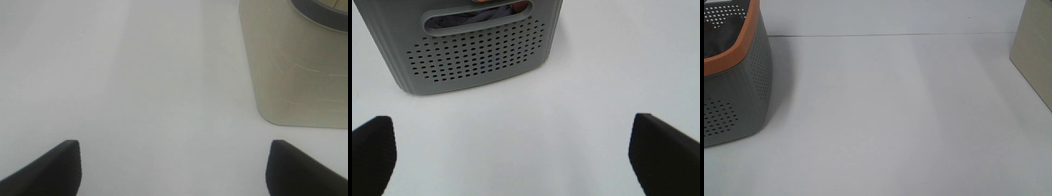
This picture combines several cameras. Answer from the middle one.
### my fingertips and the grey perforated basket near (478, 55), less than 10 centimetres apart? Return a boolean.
False

